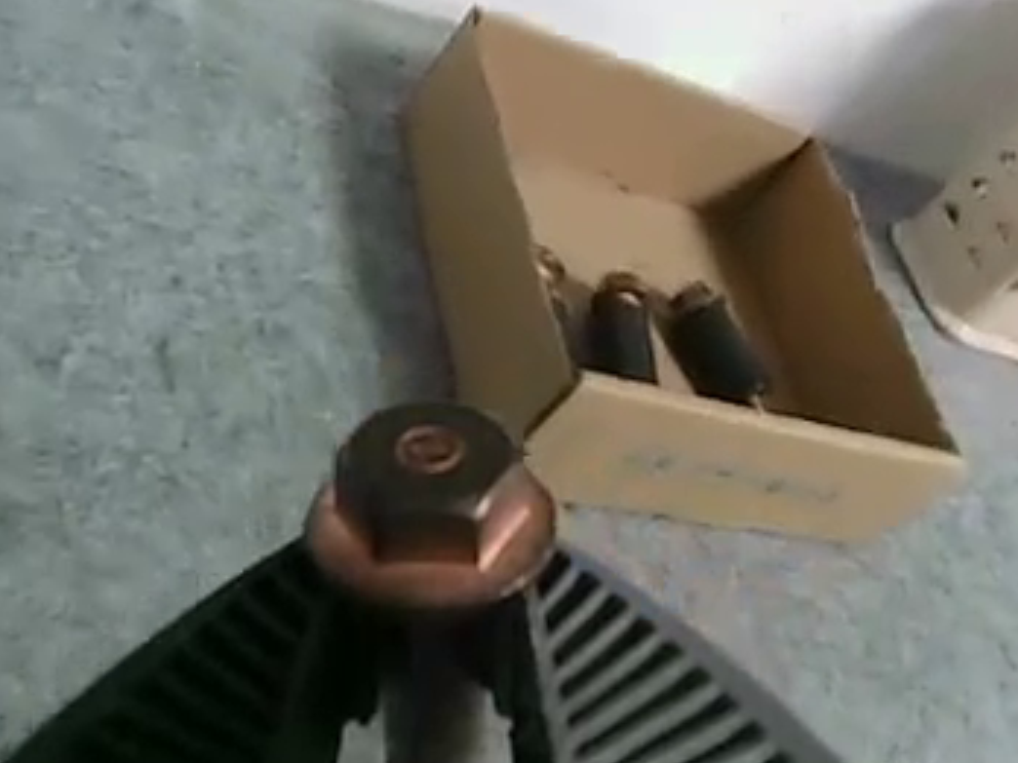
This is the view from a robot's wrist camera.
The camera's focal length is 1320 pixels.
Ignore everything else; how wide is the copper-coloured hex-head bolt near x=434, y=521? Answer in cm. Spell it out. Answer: Two centimetres
